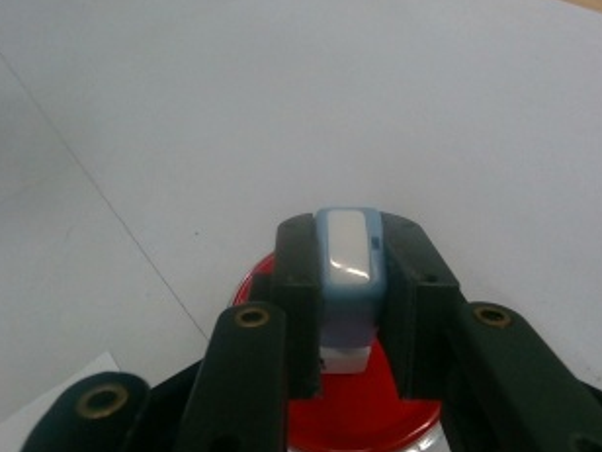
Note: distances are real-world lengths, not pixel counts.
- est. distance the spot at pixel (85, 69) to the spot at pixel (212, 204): 15 cm
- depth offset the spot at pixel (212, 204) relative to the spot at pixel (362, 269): 10 cm
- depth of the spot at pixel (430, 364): 8 cm
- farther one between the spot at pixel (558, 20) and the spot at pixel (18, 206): The spot at pixel (558, 20)
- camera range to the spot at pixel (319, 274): 8 cm
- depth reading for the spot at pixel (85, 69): 27 cm
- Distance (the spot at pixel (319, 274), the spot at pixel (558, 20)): 27 cm
